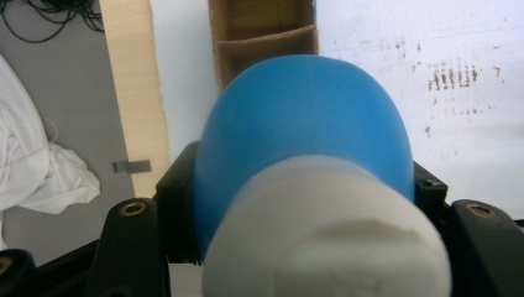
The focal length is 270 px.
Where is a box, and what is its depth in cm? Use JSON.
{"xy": [262, 30], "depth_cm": 40.7}
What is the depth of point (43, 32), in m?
1.093
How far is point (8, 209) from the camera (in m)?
1.218
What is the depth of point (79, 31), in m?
1.085
